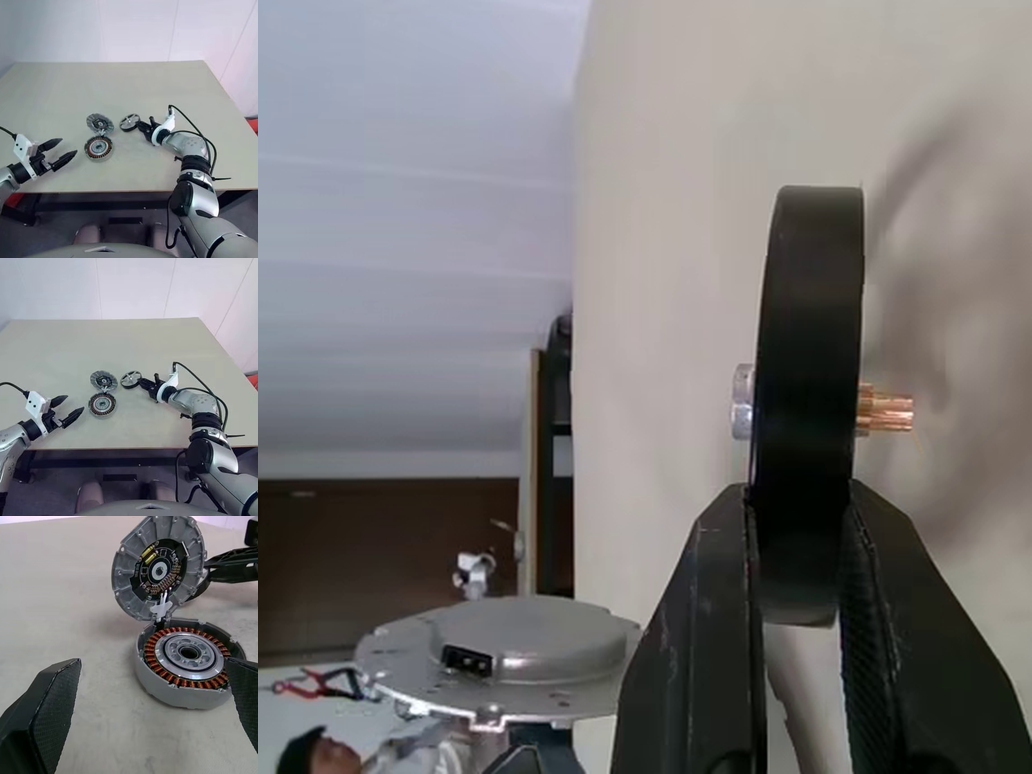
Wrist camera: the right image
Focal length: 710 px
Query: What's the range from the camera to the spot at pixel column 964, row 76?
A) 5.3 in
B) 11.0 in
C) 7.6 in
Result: A
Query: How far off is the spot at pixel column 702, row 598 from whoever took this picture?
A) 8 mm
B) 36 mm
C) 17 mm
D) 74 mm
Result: D
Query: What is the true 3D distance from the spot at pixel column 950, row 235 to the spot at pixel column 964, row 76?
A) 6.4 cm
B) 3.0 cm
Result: B
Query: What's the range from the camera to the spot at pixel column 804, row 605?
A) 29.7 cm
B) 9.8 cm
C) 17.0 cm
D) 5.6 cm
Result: B
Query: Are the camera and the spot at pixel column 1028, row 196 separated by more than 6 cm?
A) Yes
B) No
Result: A
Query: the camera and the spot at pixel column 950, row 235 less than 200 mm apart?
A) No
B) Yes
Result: B
